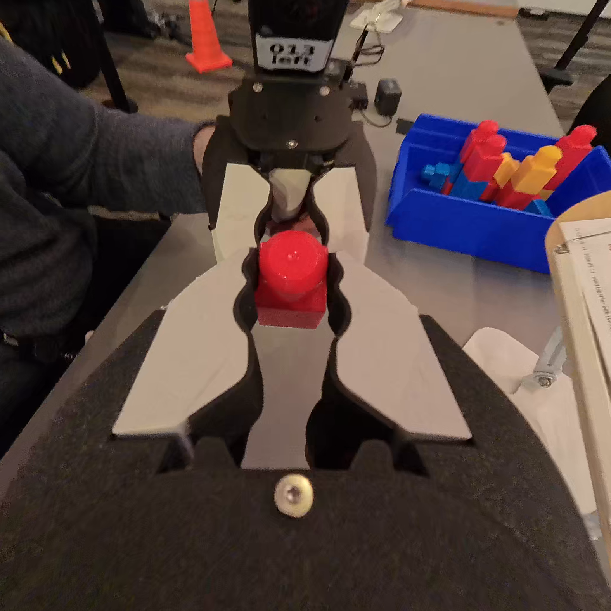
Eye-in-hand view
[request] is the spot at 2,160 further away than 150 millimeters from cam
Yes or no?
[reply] yes
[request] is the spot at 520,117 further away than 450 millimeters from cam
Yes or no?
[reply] yes
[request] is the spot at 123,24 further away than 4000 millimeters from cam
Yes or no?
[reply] no
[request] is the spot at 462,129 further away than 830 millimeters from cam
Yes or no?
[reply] no
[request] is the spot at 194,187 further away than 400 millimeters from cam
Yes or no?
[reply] no
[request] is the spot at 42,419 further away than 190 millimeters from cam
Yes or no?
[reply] yes
